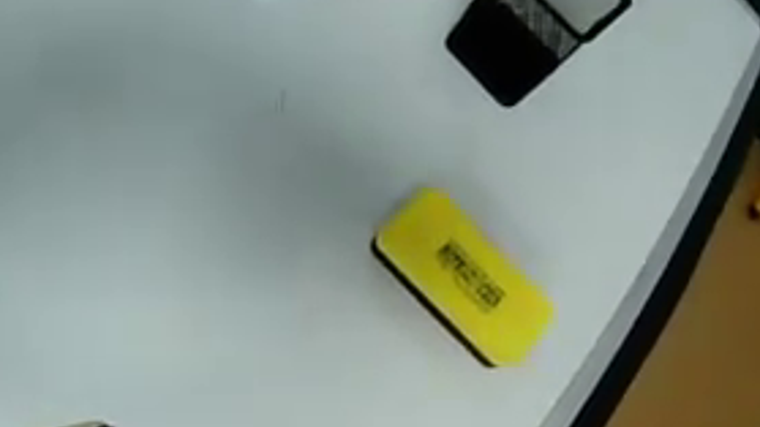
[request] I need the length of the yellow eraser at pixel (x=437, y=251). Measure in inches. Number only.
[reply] 4.4
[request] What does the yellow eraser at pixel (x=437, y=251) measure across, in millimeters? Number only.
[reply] 53
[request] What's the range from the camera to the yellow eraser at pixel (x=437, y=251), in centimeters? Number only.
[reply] 32.3
